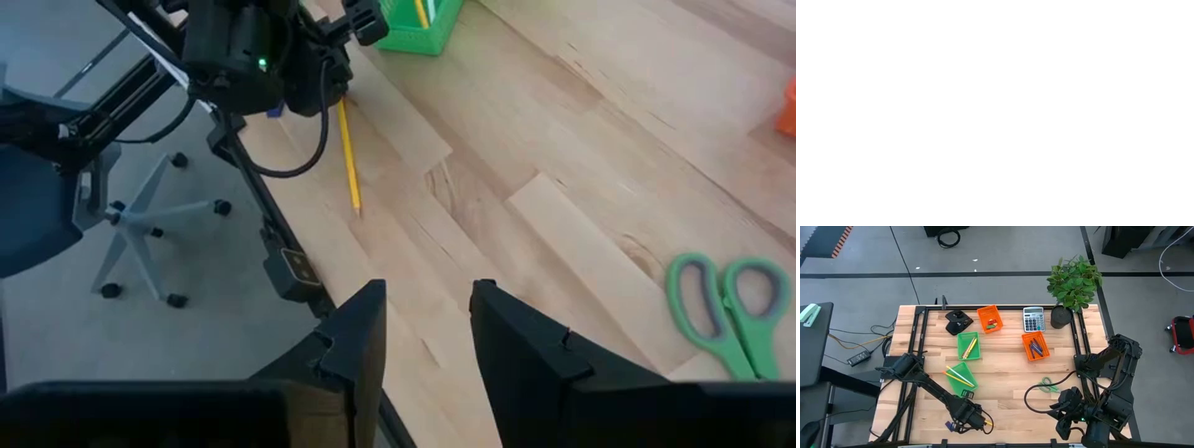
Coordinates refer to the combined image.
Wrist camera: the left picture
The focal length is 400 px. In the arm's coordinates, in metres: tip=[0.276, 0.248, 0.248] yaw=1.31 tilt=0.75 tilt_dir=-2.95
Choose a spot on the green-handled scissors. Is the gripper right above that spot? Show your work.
Green-handled scissors: at (722, 299)
Spot straight below the gripper: (524, 336)
Offset right in the image ≈ 0.145 m
Offset up in the image ≈ 0.025 m
Image right, in the arm's axes = (cos(yaw), sin(yaw)) = (cos(1.31), sin(1.31)) = (0.258, 0.966)
Image up, in the arm's axes = (-sin(yaw), cos(yaw)) = (-0.966, 0.258)
Move = offset right × image right + offset up × image up = 0.145 × (0.258, 0.966) + 0.025 × (-0.966, 0.258) = (0.013, 0.147) m
New position = tip + move = (0.276, 0.248) + (0.013, 0.147) = (0.289, 0.395) m
Length of the move = √(0.013² + 0.147²) = 0.148 m
Lined up (within 0.02 m)? 0.148 ≥ 0.02, so no
